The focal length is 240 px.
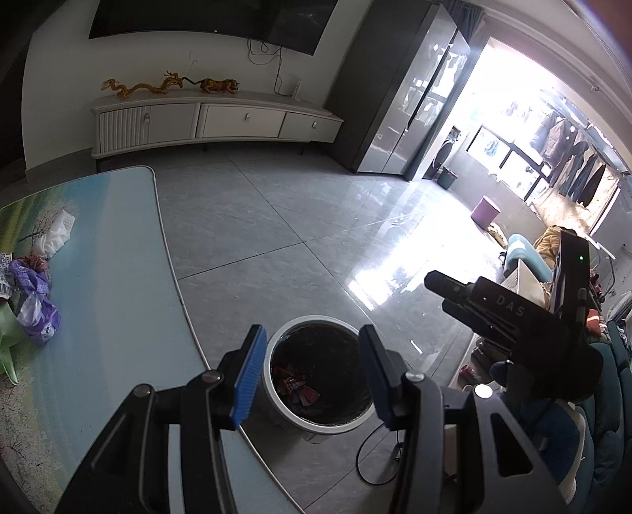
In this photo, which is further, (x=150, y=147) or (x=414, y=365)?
(x=150, y=147)

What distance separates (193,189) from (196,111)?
1.598ft

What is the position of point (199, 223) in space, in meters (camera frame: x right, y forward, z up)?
(-0.481, 0.942, 0.181)

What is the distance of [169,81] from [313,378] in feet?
5.303

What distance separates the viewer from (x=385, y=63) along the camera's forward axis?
1330 mm

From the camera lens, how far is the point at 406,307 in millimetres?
1051

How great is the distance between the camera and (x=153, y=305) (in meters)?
0.201

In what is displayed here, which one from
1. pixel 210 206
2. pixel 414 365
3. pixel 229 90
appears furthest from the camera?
pixel 229 90

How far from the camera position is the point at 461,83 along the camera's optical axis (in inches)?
63.27

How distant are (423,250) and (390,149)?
3.467 feet

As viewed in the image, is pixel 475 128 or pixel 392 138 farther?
pixel 475 128

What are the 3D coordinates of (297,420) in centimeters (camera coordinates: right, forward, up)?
(-2.5, 34.8, -25.8)

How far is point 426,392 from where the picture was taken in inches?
2.59

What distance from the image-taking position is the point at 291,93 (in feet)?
5.258

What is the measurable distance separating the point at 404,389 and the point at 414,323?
104.4 cm

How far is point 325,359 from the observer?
567 mm

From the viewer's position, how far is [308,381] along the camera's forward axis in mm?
586

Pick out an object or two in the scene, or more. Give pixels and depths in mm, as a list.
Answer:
- round white black-lined bin (318, 378): 581 mm
- blue-green worktop (111, 253): 213 mm
